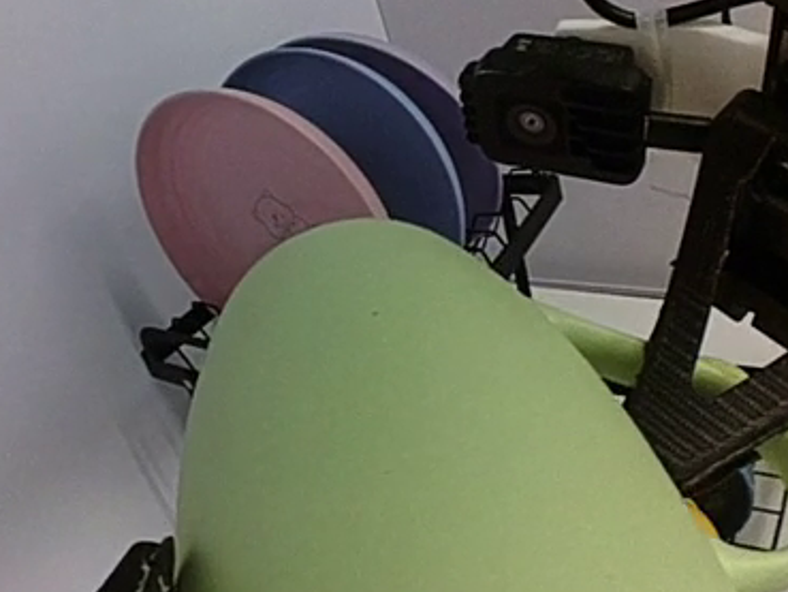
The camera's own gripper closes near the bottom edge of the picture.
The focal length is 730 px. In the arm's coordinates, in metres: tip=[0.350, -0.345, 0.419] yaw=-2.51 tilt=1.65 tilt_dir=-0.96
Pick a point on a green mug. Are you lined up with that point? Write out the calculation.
Green mug: at (432, 528)
Going straight down, the gripper lands at: (290, 578)
Offset right in the image: about 0.023 m
Offset up in the image: about -0.012 m (measured in the arm's xy plane; from this camera angle, the point appears above the landing spot)
Image right, in the arm's axes = (cos(yaw), sin(yaw)) = (cos(-2.51), sin(-2.51)) = (-0.807, -0.590)
Image up, in the arm's axes = (-sin(yaw), cos(yaw)) = (0.590, -0.807)
Move = offset right * image right + offset up * image up = 0.023 * (-0.807, -0.590) + (-0.012) * (0.590, -0.807) = (-0.026, -0.004) m
Target = tip + move = (0.350, -0.345) + (-0.026, -0.004) = (0.324, -0.349) m
Distance to move = sqrt((-0.026)^2 + (-0.004)^2) = 0.026 m
Lined up (within 0.02 m)? 0.026 >= 0.02, so no
